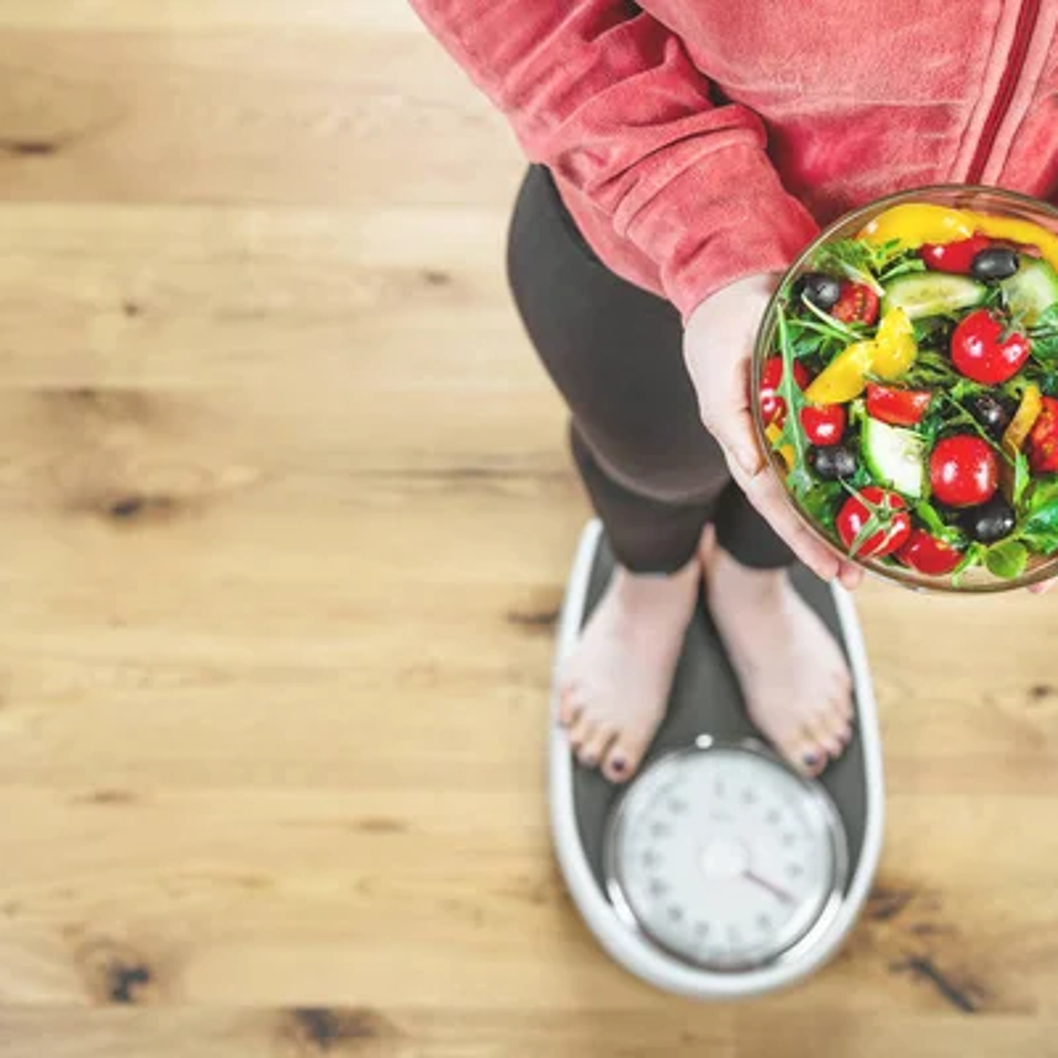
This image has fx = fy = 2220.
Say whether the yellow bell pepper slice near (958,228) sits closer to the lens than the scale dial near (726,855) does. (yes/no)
Yes.
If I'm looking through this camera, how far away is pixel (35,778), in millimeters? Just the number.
1742
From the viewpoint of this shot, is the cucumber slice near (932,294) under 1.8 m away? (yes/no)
Yes.
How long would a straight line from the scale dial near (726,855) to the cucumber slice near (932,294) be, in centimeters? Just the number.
70.6
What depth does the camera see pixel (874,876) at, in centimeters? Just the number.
171.0
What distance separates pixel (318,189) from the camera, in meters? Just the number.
1.921
